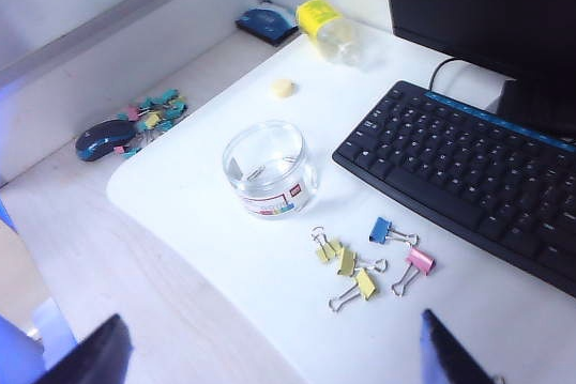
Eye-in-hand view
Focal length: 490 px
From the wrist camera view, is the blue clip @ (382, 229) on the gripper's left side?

no

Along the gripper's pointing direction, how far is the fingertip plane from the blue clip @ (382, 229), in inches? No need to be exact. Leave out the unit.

13

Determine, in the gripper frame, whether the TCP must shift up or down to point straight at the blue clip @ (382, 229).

down

